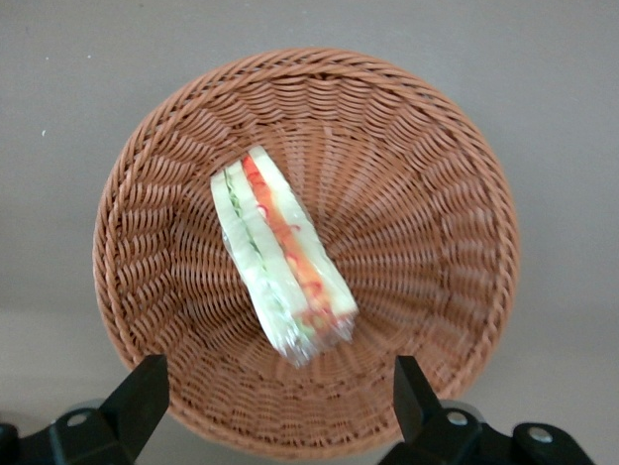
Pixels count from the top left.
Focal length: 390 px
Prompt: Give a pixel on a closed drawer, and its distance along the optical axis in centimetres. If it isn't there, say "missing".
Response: missing

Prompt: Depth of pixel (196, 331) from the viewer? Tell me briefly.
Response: Looks like 31.7 centimetres.

